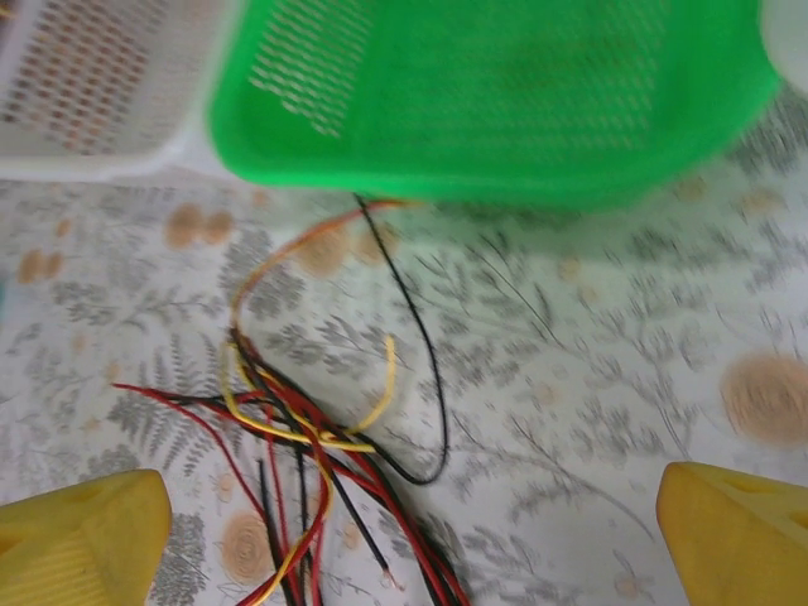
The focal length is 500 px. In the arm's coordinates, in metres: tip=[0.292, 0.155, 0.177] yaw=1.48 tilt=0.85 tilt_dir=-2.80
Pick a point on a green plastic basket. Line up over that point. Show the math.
Green plastic basket: at (559, 104)
Spot straight below the gripper: (560, 472)
Offset right in the picture ≈ 0.022 m
Offset up in the picture ≈ 0.199 m
Picture right, in the arm's axes = (cos(yaw), sin(yaw)) = (cos(1.48), sin(1.48)) = (0.091, 0.996)
Picture up, in the arm's axes = (-sin(yaw), cos(yaw)) = (-0.996, 0.091)
Move = offset right × picture right + offset up × picture up = 0.022 × (0.091, 0.996) + 0.199 × (-0.996, 0.091) = (-0.196, 0.040) m
Target = tip + move = (0.292, 0.155) + (-0.196, 0.040) = (0.096, 0.195) m
Distance to move = √((-0.196)² + 0.040²) = 0.200 m
Lined up already (within 0.02 m)? 0.200 ≥ 0.02, so no
